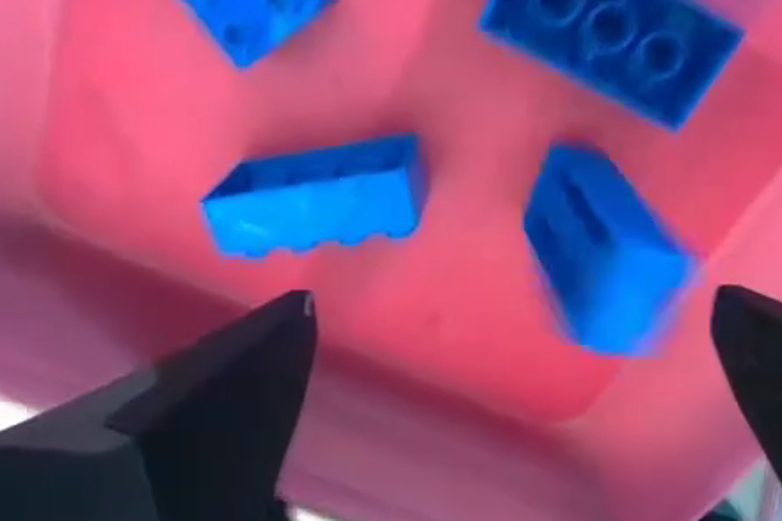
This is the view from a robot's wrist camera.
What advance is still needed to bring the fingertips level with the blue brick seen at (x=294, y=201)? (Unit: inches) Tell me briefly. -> Roughly 3.0 inches.
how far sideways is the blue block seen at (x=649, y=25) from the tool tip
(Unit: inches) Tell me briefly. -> Probably 1.7 inches to the right.
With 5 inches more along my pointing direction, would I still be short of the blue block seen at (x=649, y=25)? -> no
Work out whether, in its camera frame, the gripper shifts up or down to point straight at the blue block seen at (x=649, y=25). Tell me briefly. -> That's a move up.
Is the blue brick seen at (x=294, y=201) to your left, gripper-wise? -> yes
